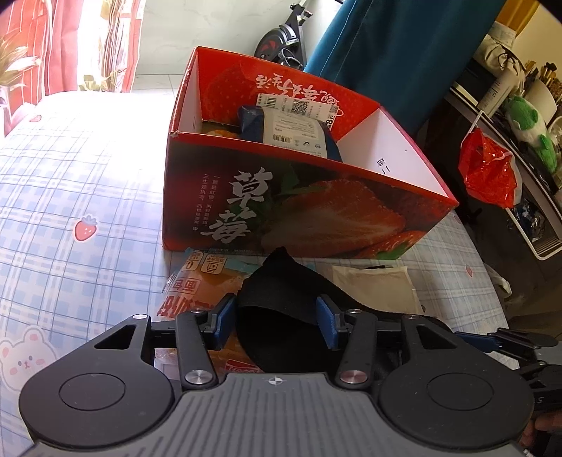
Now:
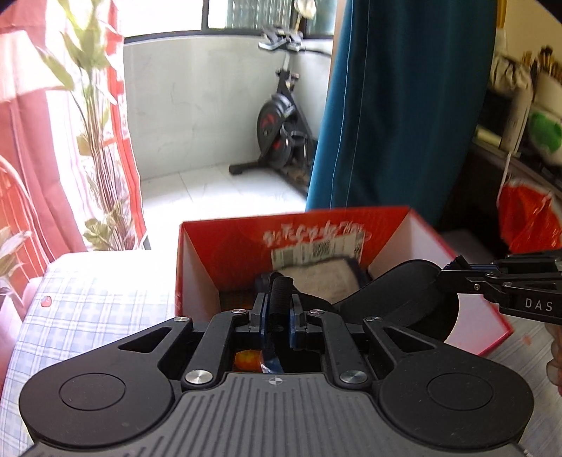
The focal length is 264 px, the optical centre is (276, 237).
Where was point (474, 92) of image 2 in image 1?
[462, 50]
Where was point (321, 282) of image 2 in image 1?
[295, 124]
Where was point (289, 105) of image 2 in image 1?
[293, 37]
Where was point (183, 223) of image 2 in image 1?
[198, 48]
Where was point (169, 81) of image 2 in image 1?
out of view
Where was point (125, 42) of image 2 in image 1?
out of view
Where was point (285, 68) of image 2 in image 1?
[301, 4]
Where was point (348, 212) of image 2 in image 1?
[330, 84]
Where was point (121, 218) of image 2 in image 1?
[113, 86]
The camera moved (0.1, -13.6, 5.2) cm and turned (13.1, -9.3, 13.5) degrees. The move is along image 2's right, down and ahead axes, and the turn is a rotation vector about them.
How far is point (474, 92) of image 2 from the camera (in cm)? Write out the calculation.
In image 1: (462, 50)
Lens distortion: too large to triangulate
Estimated depth: about 30.1 cm
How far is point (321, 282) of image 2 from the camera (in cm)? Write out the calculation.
In image 1: (295, 124)
Lens distortion: too large to triangulate
Estimated depth: about 30.2 cm
